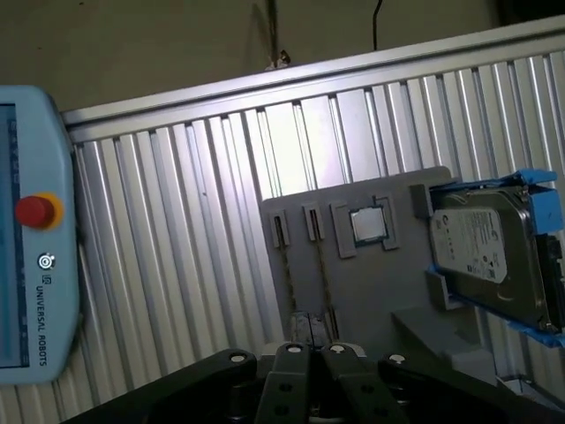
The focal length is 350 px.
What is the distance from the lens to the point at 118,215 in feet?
1.231

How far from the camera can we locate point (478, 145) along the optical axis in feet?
1.235

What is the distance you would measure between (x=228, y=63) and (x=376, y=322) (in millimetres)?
937

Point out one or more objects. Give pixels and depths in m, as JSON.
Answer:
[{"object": "grey holder", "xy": [371, 291], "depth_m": 0.372}, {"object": "teach pendant", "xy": [35, 256], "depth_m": 0.339}, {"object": "ribbed metal table", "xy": [177, 229], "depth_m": 0.376}]

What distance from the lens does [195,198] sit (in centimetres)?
37.6

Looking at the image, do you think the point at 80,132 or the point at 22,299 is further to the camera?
the point at 80,132

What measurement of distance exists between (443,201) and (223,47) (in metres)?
0.948

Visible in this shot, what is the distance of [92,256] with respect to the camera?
0.376 m

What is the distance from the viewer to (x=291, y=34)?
1.044 m

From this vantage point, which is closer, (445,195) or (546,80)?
(445,195)

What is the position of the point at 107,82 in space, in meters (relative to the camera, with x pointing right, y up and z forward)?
(-0.542, 0.410, 1.066)

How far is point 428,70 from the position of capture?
0.376 m

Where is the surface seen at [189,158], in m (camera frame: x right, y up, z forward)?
(-0.101, 0.062, 0.375)

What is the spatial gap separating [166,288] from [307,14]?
0.978 m

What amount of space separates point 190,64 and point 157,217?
2.752 ft

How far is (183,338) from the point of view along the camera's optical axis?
37.9 centimetres

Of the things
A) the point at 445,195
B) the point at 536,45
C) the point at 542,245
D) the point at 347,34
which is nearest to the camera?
the point at 542,245

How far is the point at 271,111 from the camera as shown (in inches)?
14.76
